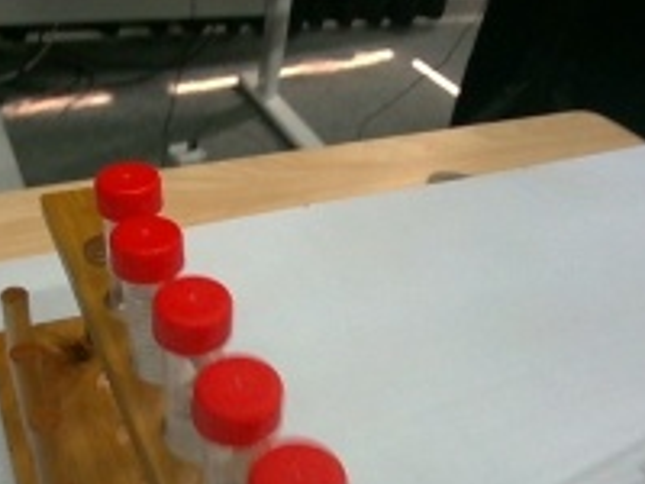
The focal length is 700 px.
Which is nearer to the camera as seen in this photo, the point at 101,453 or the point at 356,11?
the point at 101,453

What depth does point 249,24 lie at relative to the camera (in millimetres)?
2375

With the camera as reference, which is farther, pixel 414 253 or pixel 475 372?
pixel 414 253

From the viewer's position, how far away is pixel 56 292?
358 millimetres

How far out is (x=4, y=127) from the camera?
1650 mm

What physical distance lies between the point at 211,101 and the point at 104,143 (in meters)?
0.372

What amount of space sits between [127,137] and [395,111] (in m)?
0.793

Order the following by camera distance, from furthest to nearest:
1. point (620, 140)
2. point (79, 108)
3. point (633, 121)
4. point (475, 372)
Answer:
point (79, 108)
point (633, 121)
point (620, 140)
point (475, 372)

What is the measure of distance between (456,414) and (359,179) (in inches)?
9.70

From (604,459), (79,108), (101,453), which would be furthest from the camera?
(79,108)

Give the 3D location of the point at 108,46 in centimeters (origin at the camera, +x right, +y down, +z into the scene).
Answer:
(-65.0, -58.8, 209.7)

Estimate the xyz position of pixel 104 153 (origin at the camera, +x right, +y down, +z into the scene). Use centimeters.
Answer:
(-51.7, -20.9, 163.2)

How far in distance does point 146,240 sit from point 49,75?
1.891 meters

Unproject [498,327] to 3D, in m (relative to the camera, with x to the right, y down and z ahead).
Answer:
(0.098, 0.048, 0.402)

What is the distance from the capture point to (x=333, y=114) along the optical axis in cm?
200.3

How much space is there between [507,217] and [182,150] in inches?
50.89

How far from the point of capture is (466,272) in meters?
0.438

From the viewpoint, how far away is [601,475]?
1.078 feet

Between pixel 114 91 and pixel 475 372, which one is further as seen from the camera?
pixel 114 91

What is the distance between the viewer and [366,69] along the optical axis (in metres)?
2.294

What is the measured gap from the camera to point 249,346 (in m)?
0.352

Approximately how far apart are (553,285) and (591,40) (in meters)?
1.241

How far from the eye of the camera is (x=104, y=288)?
24.3 centimetres
